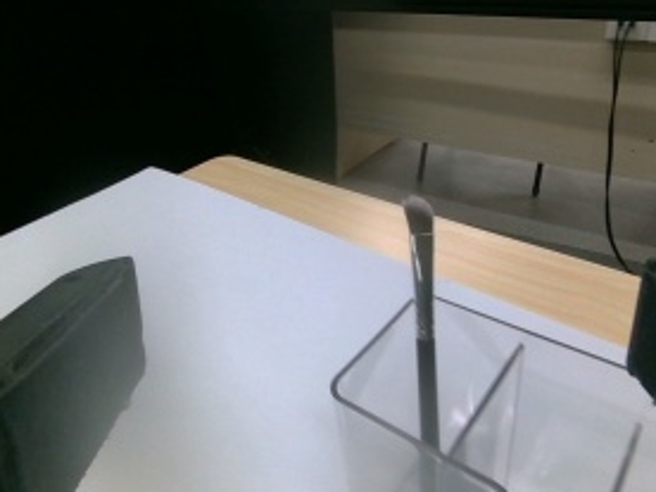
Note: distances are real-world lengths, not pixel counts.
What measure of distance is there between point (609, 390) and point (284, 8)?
1.243 metres

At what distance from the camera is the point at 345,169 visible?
203.8cm

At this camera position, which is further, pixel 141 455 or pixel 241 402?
pixel 241 402

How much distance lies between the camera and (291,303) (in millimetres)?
364

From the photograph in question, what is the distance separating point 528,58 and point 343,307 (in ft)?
3.864

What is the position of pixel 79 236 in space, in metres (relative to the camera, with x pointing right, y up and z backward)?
(-0.230, 0.009, -0.480)

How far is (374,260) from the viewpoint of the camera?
1.307ft

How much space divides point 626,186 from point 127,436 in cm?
184.8

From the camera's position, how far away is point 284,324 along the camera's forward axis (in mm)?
347

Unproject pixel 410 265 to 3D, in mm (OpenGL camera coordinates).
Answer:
(62, -14, -389)

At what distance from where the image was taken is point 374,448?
16.5 cm

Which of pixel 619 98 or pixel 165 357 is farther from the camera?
pixel 619 98

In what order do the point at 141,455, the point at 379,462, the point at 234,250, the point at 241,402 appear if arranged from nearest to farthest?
the point at 379,462 → the point at 141,455 → the point at 241,402 → the point at 234,250

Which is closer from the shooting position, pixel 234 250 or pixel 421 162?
pixel 234 250

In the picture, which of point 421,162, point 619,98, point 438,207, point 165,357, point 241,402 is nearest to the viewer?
point 241,402

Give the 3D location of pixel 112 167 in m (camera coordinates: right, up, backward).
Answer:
(-0.478, 0.175, -1.153)

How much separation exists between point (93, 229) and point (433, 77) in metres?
1.231

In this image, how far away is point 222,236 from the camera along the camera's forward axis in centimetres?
45.1

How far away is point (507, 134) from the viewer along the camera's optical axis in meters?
1.433

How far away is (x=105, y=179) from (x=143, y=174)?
63.3 cm

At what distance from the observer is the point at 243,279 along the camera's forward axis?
394mm

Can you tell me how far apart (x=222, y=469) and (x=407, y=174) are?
5.939ft

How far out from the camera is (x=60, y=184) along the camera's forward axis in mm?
1059
